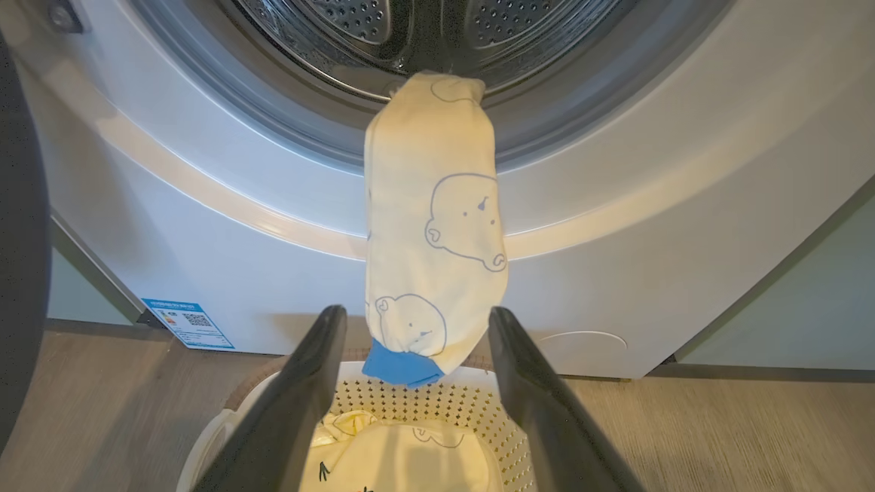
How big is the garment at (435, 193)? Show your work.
Actual size ≈ 23.5 cm
Edges: (435, 379), (436, 74)
Apparent size = √((436 − 435)² + (379 − 74)²) = 305 px
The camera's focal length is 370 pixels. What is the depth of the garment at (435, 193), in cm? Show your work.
Distance from the camera = focal length × actual size / apparent size = 370 × 23.5 / 305 = 28.5 cm
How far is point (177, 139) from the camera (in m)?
0.25
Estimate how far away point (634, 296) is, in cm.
32.2
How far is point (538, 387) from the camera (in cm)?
7.6
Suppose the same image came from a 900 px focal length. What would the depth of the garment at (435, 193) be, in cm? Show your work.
Distance from the camera = focal length × actual size / apparent size = 900 × 23.5 / 305 = 69.3 cm
